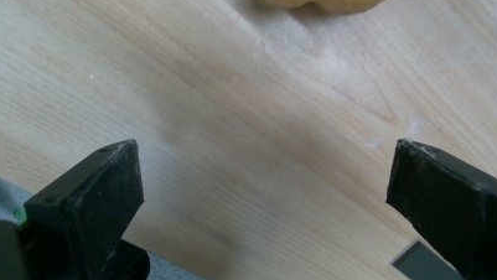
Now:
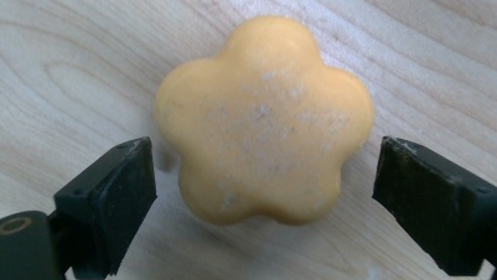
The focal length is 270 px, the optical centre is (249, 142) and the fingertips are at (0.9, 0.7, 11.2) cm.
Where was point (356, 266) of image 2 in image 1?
[399, 115]
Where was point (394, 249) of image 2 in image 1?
[437, 97]
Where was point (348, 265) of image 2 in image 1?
[392, 114]
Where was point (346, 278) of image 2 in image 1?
[388, 128]
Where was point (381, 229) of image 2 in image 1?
[426, 72]
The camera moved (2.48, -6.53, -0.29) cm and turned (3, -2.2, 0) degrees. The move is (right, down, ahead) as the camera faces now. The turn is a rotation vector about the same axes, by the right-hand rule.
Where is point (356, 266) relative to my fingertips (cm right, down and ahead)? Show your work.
Match in image 1: (399, 115)
Lens distortion: small
Without the rotation = (399, 115) rotated by (-3, 2.2, 0) degrees = (412, 129)
Shift in y = 129 − 266 = -137 px
Pixels from centre = 129 − 142 = -13 px
Depth = (focal length × move down − pixels from centre × move ahead) / shift = (270 × (-6.53) − (-13) × (-0.29)) / (-137) = (-1763.1 − 3.77) / (-137) = -1766.87 / (-137) = 12.9 cm
Right of the camera = (x − centre x) × depth / focal length = (356 − 249) × 12.9 / 270 = 5.1 cm
Down from the camera = (y − centre y) × depth / focal length = (266 − 142) × 12.9 / 270 = 5.9 cm
From the fingertips = (right, down, depth) − fingertips = (5.1, 5.9, 12.9) − (0.9, 0.7, 11.2) = (4.2, 5.2, 1.7) cm
Is that point where the fingertips would close? no
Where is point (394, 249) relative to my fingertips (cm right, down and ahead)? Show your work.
Match in image 1: (437, 97)
Lens distortion: small
Without the rotation = (437, 97) rotated by (-3, 2.2, 0) degrees = (451, 110)
Shift in y = 110 − 249 = -139 px
Pixels from centre = 110 − 142 = -32 px
Depth = (focal length × move down − pixels from centre × move ahead) / shift = (270 × (-6.53) − (-32) × (-0.29)) / (-139) = (-1763.1 − 9.28) / (-139) = -1772.38 / (-139) = 12.8 cm
Right of the camera = (x − centre x) × depth / focal length = (394 − 249) × 12.8 / 270 = 6.9 cm
Down from the camera = (y − centre y) × depth / focal length = (249 − 142) × 12.8 / 270 = 5.1 cm
From the fingertips = (right, down, depth) − fingertips = (6.9, 5.1, 12.8) − (0.9, 0.7, 11.2) = (6.0, 4.4, 1.6) cm
Is that point where the fingertips would close? no
